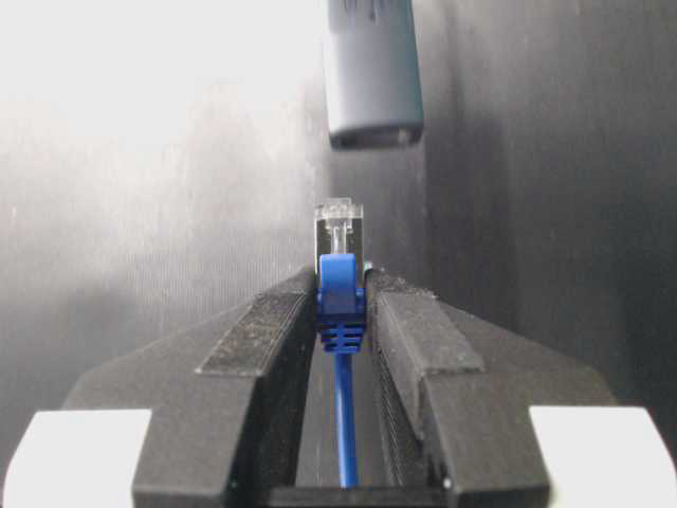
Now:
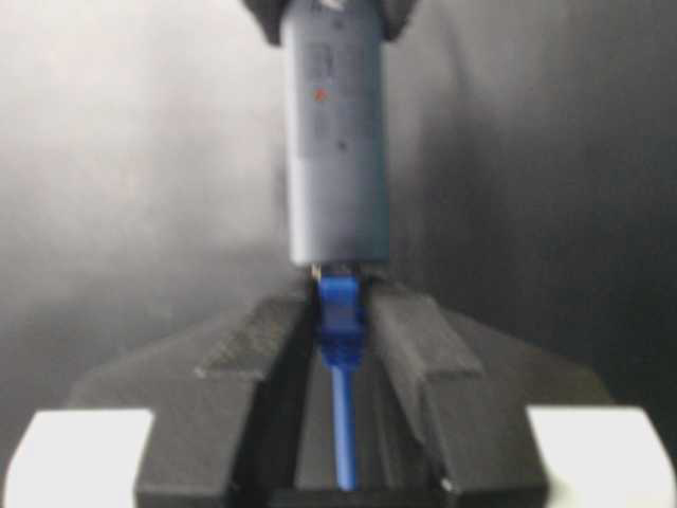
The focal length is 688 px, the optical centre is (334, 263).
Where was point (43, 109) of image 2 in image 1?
[86, 103]
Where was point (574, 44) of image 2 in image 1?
[587, 38]
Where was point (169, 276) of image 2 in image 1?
[203, 255]
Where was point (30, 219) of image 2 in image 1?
[72, 203]
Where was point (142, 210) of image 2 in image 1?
[178, 194]
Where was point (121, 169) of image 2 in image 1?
[158, 157]
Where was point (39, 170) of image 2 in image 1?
[81, 159]
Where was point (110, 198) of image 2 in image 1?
[148, 183]
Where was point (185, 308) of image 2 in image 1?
[218, 284]
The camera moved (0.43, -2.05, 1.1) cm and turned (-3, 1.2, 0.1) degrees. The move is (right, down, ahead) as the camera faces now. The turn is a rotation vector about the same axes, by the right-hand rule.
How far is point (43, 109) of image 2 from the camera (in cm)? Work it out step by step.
Same point in image 1: (86, 103)
Lens distortion: small
Corrected for the turn = (86, 103) rotated by (3, -1.2, -0.1) degrees = (66, 64)
Shift in y = 64 - 109 = -45 px
Pixels from centre = 64 - 263 = -199 px
Depth = (focal length · move down - pixels from centre · move ahead) / shift = (688 · (-2.05) - (-199) · 1.1) / (-45) = (-1410.4 - (-218.9)) / (-45) = -1191.5 / (-45) = 26.5 cm
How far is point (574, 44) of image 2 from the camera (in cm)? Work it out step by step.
Same point in image 1: (587, 38)
Lens distortion: small
Corrected for the turn = (587, 38) rotated by (3, -1.2, -0.1) degrees = (575, -1)
Shift in y = -1 - 44 = -45 px
Pixels from centre = -1 - 263 = -264 px
Depth = (focal length · move down - pixels from centre · move ahead) / shift = (688 · (-2.05) - (-264) · 1.1) / (-45) = (-1410.4 - (-290.4)) / (-45) = -1120 / (-45) = 24.9 cm
